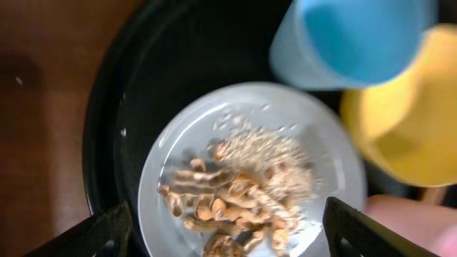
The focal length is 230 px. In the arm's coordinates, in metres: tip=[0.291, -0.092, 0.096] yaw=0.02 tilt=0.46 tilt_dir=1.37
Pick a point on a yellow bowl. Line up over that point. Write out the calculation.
Yellow bowl: at (407, 128)
Where the gripper would land: (215, 168)
Gap right in the image ≈ 0.183 m
Gap up in the image ≈ 0.035 m
Image right, in the arm's axes = (cos(yaw), sin(yaw)) = (cos(0.02), sin(0.02)) = (1.000, 0.020)
Image up, in the arm's axes = (-sin(yaw), cos(yaw)) = (-0.020, 1.000)
Move = gap right * image right + gap up * image up = 0.183 * (1.000, 0.020) + 0.035 * (-0.020, 1.000) = (0.182, 0.039) m
Target = tip + move = (0.291, -0.092) + (0.182, 0.039) = (0.473, -0.053) m
Distance to move = sqrt(0.182^2 + 0.039^2) = 0.186 m
Lined up before moving (within 0.02 m)? 0.186 >= 0.02, so no
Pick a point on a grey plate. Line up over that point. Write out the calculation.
Grey plate: at (335, 164)
Where the gripper would land: (215, 168)
Gap right in the image ≈ 0.109 m
Gap up in the image ≈ 0.002 m
Image right, in the arm's axes = (cos(yaw), sin(yaw)) = (cos(0.02), sin(0.02)) = (1.000, 0.020)
Image up, in the arm's axes = (-sin(yaw), cos(yaw)) = (-0.020, 1.000)
Move = gap right * image right + gap up * image up = 0.109 * (1.000, 0.020) + 0.002 * (-0.020, 1.000) = (0.109, 0.004) m
Target = tip + move = (0.291, -0.092) + (0.109, 0.004) = (0.400, -0.088) m
Distance to move = sqrt(0.109^2 + 0.004^2) = 0.109 m
Lined up before moving (within 0.02 m)? 0.109 >= 0.02, so no
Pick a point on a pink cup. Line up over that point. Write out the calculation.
Pink cup: at (418, 221)
Where the gripper would land: (215, 168)
Gap right in the image ≈ 0.134 m
Gap up in the image ≈ -0.028 m
Image right, in the arm's axes = (cos(yaw), sin(yaw)) = (cos(0.02), sin(0.02)) = (1.000, 0.020)
Image up, in the arm's axes = (-sin(yaw), cos(yaw)) = (-0.020, 1.000)
Move = gap right * image right + gap up * image up = 0.134 * (1.000, 0.020) + (-0.028) * (-0.020, 1.000) = (0.135, -0.025) m
Target = tip + move = (0.291, -0.092) + (0.135, -0.025) = (0.426, -0.117) m
Distance to move = sqrt(0.135^2 + (-0.025)^2) = 0.137 m
Lined up before moving (within 0.02 m)? 0.137 >= 0.02, so no
